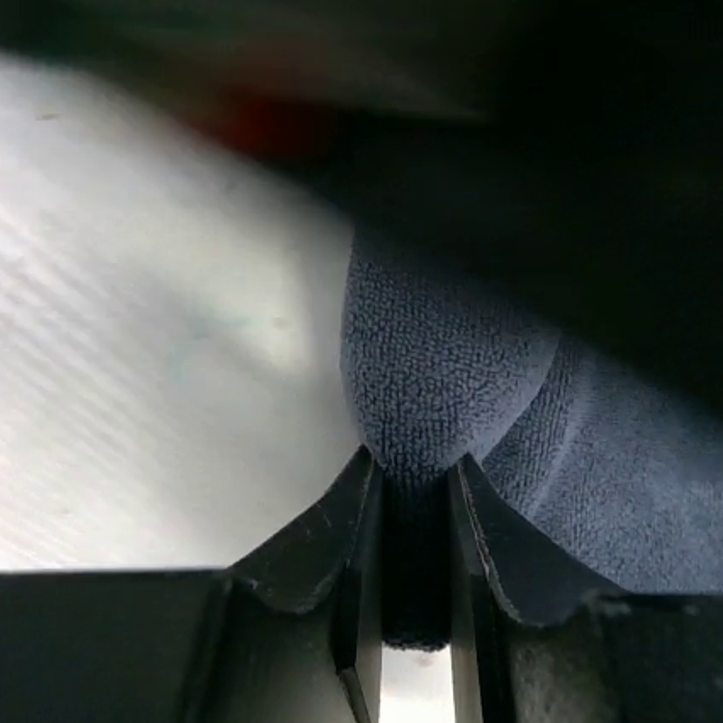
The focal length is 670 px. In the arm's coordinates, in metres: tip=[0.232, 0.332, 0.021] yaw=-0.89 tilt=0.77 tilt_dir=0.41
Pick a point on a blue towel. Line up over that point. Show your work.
Blue towel: at (649, 489)
Going straight down, the gripper lands at: (416, 462)
Offset right in the image ≈ 0.062 m
Offset up in the image ≈ -0.013 m
Image right, in the arm's axes = (cos(yaw), sin(yaw)) = (cos(-0.89), sin(-0.89)) = (0.629, -0.777)
Image up, in the arm's axes = (-sin(yaw), cos(yaw)) = (0.777, 0.629)
Move = offset right × image right + offset up × image up = 0.062 × (0.629, -0.777) + (-0.013) × (0.777, 0.629) = (0.029, -0.056) m
Goal = tip + move = (0.232, 0.332) + (0.029, -0.056) = (0.261, 0.276) m
Length of the move = √(0.029² + (-0.056)²) = 0.063 m
Already lined up (within 0.02 m)? 0.063 ≥ 0.02, so no
